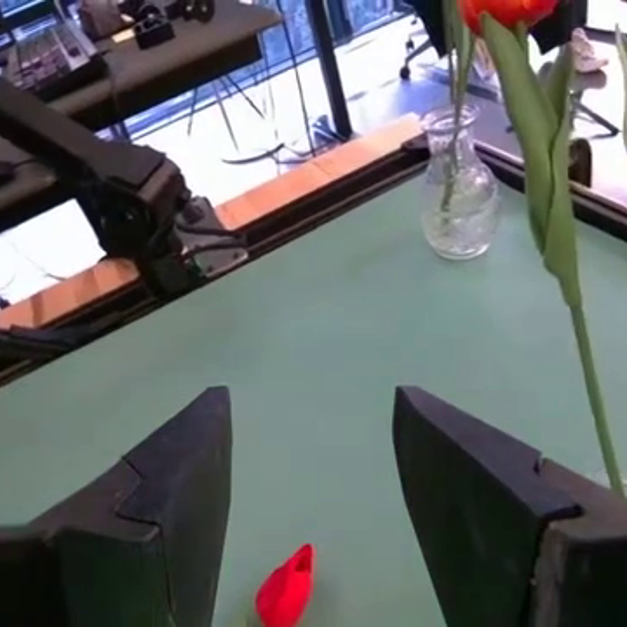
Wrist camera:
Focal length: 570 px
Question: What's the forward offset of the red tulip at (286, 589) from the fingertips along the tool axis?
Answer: ~0.155 m.

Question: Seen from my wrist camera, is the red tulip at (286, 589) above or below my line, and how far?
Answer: 0.209 m down.

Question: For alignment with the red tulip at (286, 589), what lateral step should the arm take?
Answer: 0.003 m to the left.

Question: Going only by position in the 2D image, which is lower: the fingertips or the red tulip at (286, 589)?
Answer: The red tulip at (286, 589).

